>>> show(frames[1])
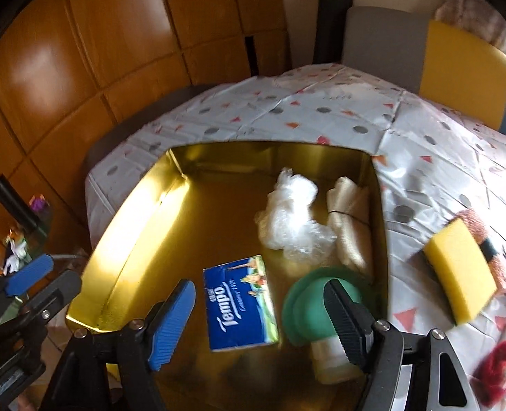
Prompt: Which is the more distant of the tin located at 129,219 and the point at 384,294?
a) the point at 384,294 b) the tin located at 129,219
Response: b

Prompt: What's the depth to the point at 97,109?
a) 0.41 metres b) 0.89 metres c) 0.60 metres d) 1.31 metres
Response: c

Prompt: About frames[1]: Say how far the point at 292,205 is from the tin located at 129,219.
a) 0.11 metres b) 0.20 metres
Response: b

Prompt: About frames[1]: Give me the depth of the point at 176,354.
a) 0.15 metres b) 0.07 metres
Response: a

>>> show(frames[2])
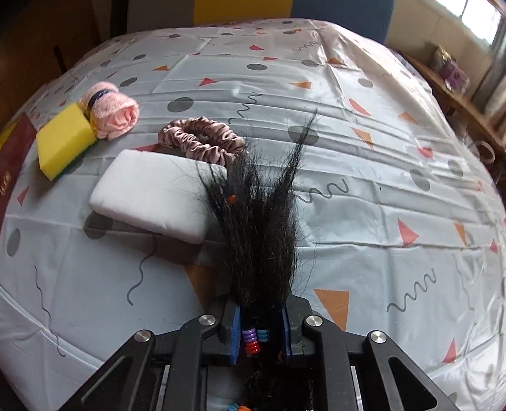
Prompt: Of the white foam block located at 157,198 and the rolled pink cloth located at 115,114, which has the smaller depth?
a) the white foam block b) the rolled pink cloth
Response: a

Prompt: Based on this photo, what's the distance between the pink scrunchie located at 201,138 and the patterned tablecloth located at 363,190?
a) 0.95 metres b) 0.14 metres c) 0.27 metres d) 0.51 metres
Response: b

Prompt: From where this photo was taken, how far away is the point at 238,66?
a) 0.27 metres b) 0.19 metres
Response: a

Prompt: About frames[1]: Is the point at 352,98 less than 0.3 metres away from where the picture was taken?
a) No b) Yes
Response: a

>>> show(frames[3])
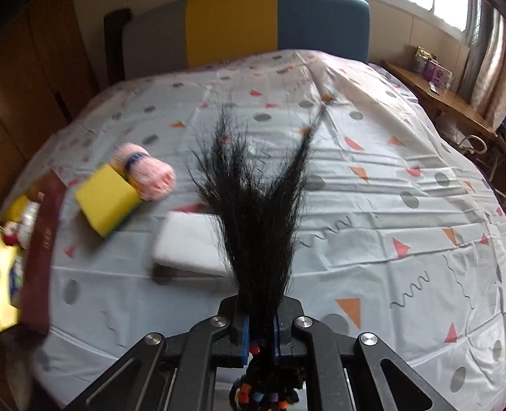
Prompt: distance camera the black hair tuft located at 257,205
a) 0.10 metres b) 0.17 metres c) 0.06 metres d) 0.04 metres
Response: a

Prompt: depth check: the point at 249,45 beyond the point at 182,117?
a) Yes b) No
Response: a

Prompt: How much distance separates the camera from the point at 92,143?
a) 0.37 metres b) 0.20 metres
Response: a

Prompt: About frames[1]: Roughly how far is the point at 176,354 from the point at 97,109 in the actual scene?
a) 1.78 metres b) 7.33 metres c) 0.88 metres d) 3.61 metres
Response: c

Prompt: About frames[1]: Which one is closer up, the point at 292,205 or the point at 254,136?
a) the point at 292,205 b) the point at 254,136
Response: a

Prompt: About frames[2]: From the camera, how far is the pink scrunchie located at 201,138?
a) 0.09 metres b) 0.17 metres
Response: b

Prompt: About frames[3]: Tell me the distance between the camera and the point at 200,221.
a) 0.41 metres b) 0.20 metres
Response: b

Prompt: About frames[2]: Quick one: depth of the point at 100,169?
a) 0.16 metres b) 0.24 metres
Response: a

